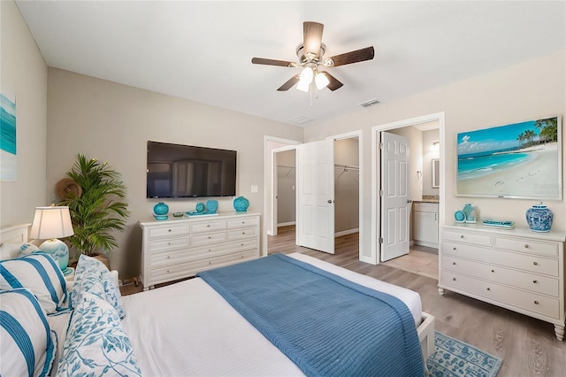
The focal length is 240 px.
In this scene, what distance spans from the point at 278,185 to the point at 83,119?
4.54 metres

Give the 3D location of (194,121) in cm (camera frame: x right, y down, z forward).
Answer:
(-132, -99, 352)

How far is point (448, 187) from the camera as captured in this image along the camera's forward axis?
9.69 feet

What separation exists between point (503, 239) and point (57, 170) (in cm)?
456

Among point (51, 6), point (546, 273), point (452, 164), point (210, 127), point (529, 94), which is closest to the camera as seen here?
point (51, 6)

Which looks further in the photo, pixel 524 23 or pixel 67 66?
pixel 67 66

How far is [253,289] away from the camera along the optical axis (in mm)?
1574

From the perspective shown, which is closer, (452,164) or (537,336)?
(537,336)

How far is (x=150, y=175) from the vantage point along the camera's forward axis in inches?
123

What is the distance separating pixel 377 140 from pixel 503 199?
1727 millimetres

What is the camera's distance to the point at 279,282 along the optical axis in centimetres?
169

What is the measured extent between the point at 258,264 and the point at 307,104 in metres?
2.57

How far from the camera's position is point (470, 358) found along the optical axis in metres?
1.72

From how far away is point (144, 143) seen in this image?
3.09m

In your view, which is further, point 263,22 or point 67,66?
point 67,66

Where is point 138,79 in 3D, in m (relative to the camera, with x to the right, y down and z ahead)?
(-1.70, -1.29, 2.80)

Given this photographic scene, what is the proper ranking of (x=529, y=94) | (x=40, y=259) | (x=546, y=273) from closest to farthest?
(x=40, y=259), (x=546, y=273), (x=529, y=94)

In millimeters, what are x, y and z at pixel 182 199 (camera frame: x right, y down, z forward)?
(-1441, 159, 3408)

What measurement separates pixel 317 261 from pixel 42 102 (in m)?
3.05

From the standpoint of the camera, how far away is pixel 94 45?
2135 millimetres

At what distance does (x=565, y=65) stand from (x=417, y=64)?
1.25 meters

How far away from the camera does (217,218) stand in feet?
10.6

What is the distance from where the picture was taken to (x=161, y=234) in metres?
2.81
